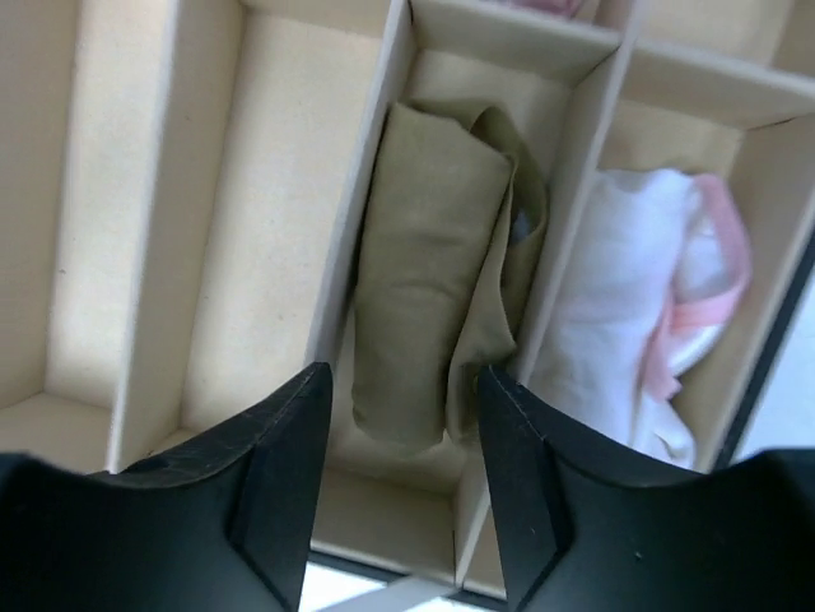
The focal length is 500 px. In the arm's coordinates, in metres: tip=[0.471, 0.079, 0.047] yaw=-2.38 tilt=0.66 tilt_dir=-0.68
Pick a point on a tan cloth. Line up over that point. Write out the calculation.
Tan cloth: pixel (442, 286)
Where the gripper would land: (396, 364)
Gap right in the image ≈ 0.014 m
Gap up in the image ≈ 0.024 m
Image right, in the arm's axes = (cos(yaw), sin(yaw)) = (cos(-2.38), sin(-2.38)) = (-0.724, -0.690)
Image up, in the arm's axes = (-sin(yaw), cos(yaw)) = (0.690, -0.724)
Move = gap right · image right + gap up · image up = 0.014 · (-0.724, -0.690) + 0.024 · (0.690, -0.724) = (0.006, -0.027) m
Target = tip + move = (0.471, 0.079) + (0.006, -0.027) = (0.477, 0.052) m
Length of the move = √(0.006² + (-0.027)²) = 0.028 m
Already lined up (within 0.02 m)? 0.028 ≥ 0.02, so no
